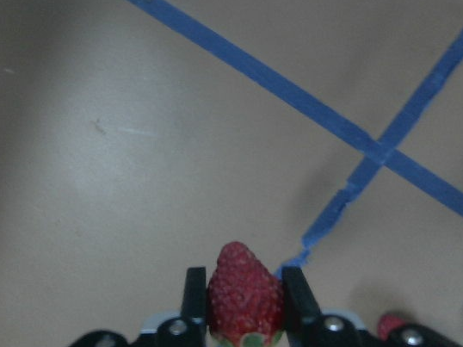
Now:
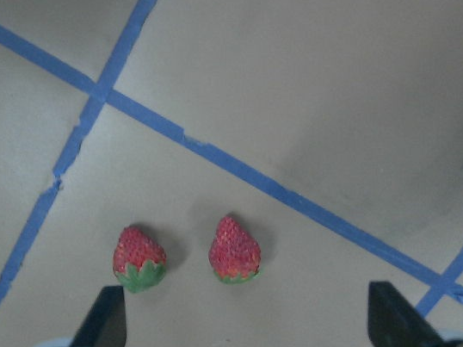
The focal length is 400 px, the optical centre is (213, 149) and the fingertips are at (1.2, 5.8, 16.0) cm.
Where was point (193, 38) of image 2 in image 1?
out of view
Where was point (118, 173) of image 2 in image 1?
[383, 250]
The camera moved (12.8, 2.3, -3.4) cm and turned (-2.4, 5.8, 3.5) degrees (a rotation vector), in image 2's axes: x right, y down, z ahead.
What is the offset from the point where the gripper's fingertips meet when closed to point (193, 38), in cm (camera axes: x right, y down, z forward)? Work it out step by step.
Same point in image 1: out of view, so can't triangulate
Depth by eye ≈ 22.6 cm
Right of the camera = (x - centre x) · depth / focal length = (193 - 213) · 22.6 / 400 = -1.1 cm
Down from the camera = (y - centre y) · depth / focal length = (38 - 149) · 22.6 / 400 = -6.3 cm
Offset = (right, down, depth) - fingertips = (-1.1, -6.3, 22.6) - (1.2, 5.8, 16.0) = (-2.3, -12.1, 6.6) cm
Between the fingers? no
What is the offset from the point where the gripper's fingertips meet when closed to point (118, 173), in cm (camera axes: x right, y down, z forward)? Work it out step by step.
Same point in image 1: (383, 250)
Lens distortion: small
Without the rotation = (383, 250) rotated by (2.4, -5.8, -3.5) degrees = (341, 220)
Shift in x = 341 - 118 = 223 px
Pixels from centre = 341 - 213 = 128 px
Depth = (focal length · move right - pixels from centre · move ahead) / shift = (400 · 12.8 - 128 · (-3.4)) / 223 = (5120 - (-435.2)) / 223 = 5555.2 / 223 = 24.9 cm
Right of the camera = (x - centre x) · depth / focal length = (118 - 213) · 24.9 / 400 = -5.9 cm
Down from the camera = (y - centre y) · depth / focal length = (173 - 149) · 24.9 / 400 = 1.5 cm
Offset = (right, down, depth) - fingertips = (-5.9, 1.5, 24.9) - (1.2, 5.8, 16.0) = (-7.1, -4.3, 8.9) cm
Between the fingers? no
